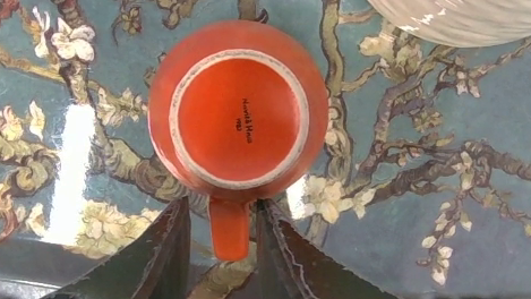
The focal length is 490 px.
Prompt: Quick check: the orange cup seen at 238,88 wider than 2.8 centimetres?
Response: yes

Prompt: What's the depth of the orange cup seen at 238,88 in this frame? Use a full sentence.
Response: From the viewpoint of this photo, the orange cup seen at 238,88 is 12.9 centimetres away.

